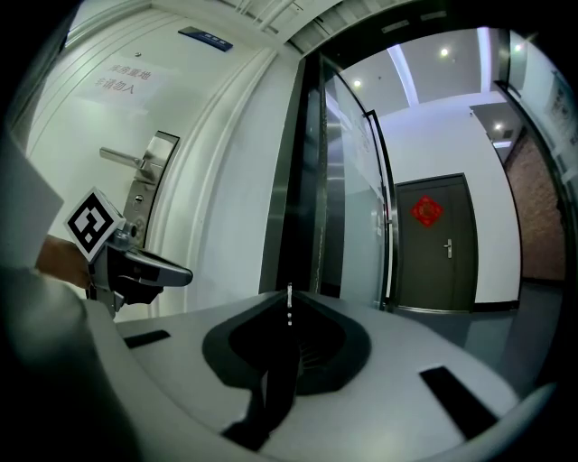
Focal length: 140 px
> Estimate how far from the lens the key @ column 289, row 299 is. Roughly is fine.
Approximately 0.10 m
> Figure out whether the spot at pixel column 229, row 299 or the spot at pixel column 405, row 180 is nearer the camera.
The spot at pixel column 229, row 299
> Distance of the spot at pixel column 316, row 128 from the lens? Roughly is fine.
Approximately 0.40 m
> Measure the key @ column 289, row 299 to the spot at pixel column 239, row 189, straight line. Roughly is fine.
Approximately 0.33 m
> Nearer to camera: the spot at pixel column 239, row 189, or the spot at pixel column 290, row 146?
The spot at pixel column 239, row 189
